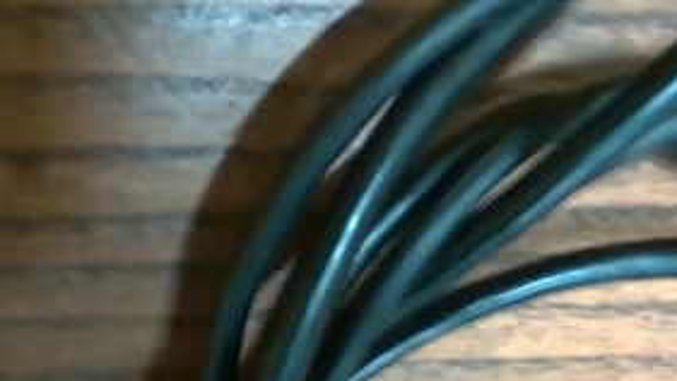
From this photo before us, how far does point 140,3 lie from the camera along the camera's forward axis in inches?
3.19

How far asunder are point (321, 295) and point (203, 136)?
2.2 cm

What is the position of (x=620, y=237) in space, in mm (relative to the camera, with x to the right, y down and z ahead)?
(36, 6, 107)

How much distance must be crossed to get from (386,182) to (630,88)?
0.029 metres

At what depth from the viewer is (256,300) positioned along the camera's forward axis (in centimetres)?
9.2

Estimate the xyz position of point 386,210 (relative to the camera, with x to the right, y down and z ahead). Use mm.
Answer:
(5, 2, 90)

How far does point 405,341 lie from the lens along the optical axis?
0.095 m

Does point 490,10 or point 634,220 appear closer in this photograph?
point 490,10

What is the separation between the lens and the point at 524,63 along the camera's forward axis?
0.095 m

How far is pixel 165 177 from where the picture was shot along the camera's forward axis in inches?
3.40

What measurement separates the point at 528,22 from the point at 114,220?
50 millimetres

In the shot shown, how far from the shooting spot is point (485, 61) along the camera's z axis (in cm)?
8.7

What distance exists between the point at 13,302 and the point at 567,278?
0.066m

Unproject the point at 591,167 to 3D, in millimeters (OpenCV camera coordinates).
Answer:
(28, -2, 92)

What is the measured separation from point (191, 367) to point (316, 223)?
23 millimetres

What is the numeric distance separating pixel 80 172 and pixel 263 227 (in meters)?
0.021

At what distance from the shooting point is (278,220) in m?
0.086

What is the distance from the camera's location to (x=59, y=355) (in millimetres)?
87

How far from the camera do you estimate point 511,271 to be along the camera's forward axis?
0.100 metres

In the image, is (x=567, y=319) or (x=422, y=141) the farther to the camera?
(x=567, y=319)
